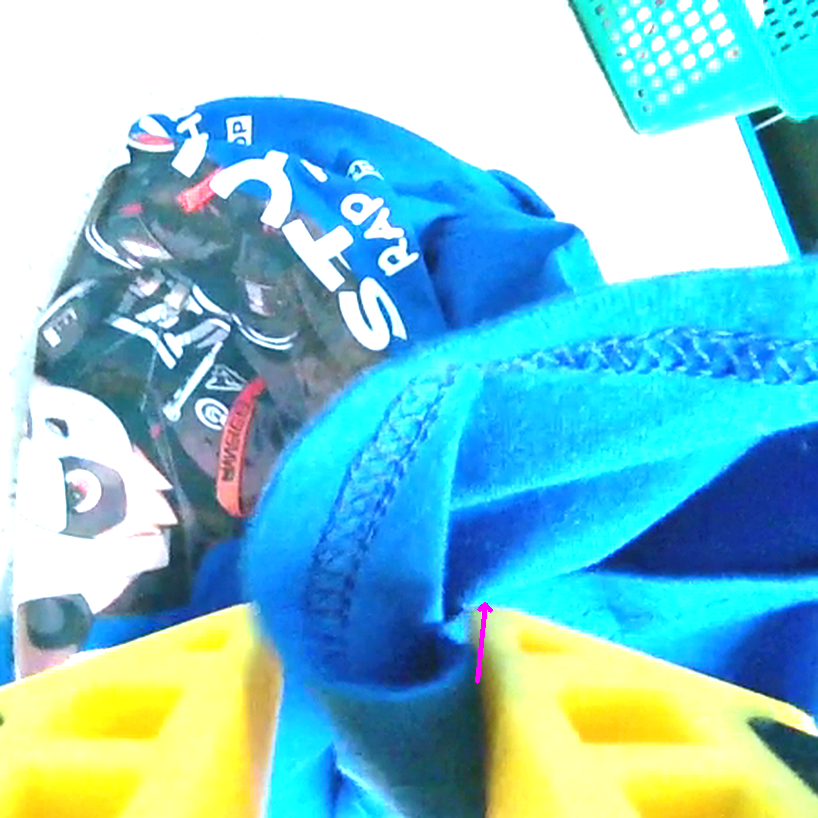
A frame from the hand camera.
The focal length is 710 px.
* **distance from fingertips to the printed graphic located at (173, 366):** 153 mm
